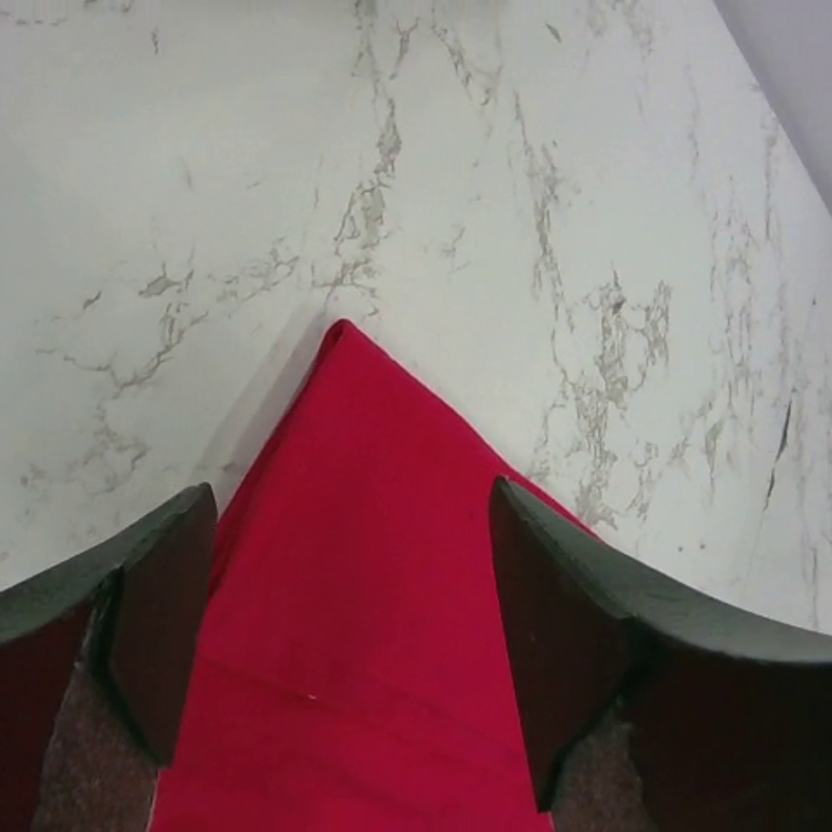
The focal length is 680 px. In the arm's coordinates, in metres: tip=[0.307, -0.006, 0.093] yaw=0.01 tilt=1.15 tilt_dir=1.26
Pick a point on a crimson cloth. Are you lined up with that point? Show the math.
Crimson cloth: pixel (352, 702)
Where the gripper would land if lowered straight down: (201, 513)
Error right in the image ≈ 0.058 m
Error up in the image ≈ -0.065 m
Image right, in the arm's axes = (cos(yaw), sin(yaw)) = (cos(0.01), sin(0.01)) = (1.000, 0.010)
Image up, in the arm's axes = (-sin(yaw), cos(yaw)) = (-0.010, 1.000)
Move = error right × image right + error up × image up = 0.058 × (1.000, 0.010) + (-0.065) × (-0.010, 1.000) = (0.059, -0.064) m
Target = tip + move = (0.307, -0.006) + (0.059, -0.064) = (0.366, -0.070) m
Distance to move = √(0.059² + (-0.064)²) = 0.087 m
Lined up (within 0.02 m)? 0.087 ≥ 0.02, so no
